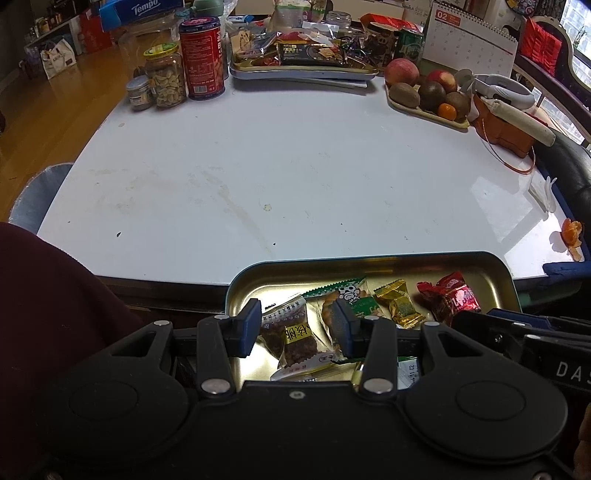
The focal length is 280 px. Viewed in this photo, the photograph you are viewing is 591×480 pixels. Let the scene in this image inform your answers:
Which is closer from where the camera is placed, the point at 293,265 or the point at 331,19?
the point at 293,265

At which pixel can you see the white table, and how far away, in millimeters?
(296,166), 364 millimeters

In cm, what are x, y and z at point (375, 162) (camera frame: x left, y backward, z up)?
(-11.4, -38.2, 11.4)

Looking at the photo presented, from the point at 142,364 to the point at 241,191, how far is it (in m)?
0.290

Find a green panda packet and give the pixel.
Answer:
[347,295]

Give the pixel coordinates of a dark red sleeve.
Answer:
(44,314)

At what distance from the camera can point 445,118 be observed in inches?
18.19

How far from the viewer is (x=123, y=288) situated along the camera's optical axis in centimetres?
26.9

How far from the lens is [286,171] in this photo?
35.7cm

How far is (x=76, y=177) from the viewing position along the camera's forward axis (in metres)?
0.339

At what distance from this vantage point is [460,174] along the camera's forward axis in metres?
0.392

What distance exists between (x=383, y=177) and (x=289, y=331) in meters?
0.257

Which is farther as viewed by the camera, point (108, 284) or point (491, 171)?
point (491, 171)

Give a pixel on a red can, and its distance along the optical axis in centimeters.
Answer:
[202, 59], 38.3 centimeters

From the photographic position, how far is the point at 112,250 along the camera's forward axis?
0.276 meters

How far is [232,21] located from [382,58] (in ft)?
1.768

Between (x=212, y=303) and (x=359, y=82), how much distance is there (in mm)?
494

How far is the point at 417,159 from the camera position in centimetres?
39.7

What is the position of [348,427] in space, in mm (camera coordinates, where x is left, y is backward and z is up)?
(-11, -49, -40)

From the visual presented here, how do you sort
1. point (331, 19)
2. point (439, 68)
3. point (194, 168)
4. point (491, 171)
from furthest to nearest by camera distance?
point (331, 19) > point (439, 68) > point (491, 171) > point (194, 168)

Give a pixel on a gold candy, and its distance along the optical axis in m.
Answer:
(397,305), 0.243 m

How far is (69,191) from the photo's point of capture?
322 millimetres

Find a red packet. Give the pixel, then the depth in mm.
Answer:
[451,299], 227 mm
